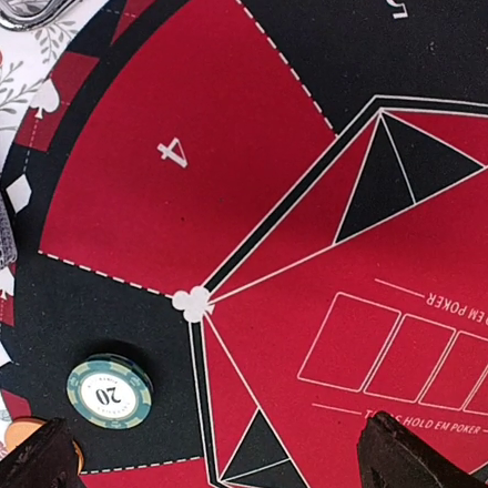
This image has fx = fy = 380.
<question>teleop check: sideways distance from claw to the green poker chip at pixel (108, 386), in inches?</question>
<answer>left: 1.9 in</answer>
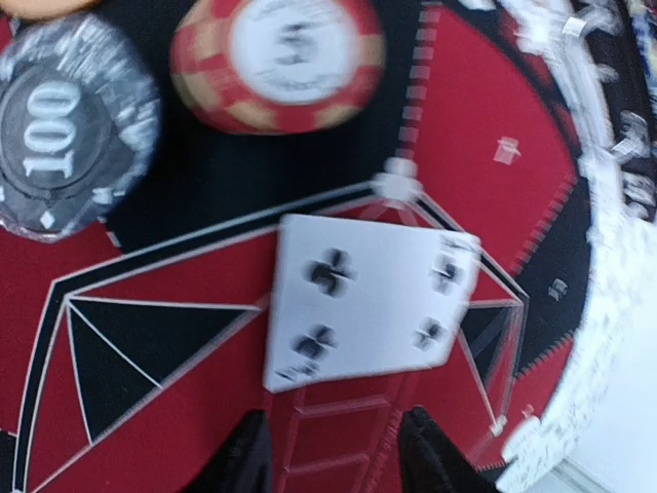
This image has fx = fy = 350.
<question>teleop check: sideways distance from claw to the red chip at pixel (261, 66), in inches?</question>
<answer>left: 0.6 in</answer>
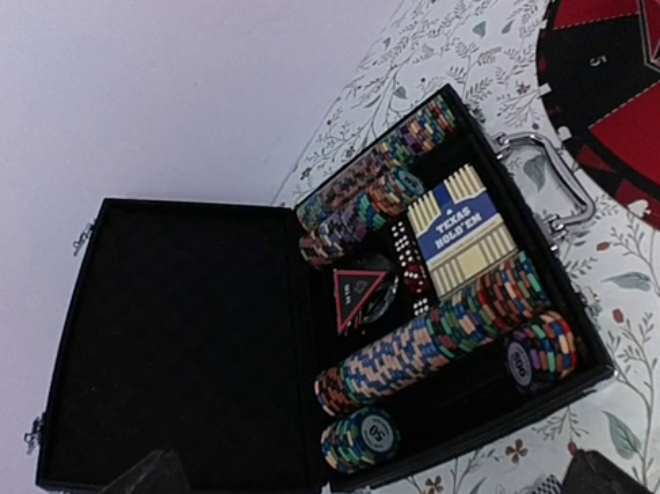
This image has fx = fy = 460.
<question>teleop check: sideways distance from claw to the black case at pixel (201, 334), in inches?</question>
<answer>left: 5.7 in</answer>
